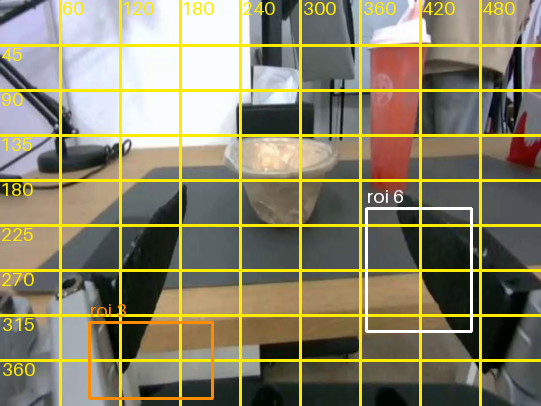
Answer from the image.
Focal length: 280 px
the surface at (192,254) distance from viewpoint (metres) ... 0.311
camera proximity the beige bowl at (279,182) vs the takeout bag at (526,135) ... beige bowl
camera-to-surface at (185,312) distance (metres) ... 0.239
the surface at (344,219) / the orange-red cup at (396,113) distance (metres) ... 0.151
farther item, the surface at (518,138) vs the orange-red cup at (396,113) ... surface at (518,138)
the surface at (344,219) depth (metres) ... 0.371
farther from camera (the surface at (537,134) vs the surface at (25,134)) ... surface at (25,134)
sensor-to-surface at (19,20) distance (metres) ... 0.719
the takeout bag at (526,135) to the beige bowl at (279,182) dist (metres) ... 0.567
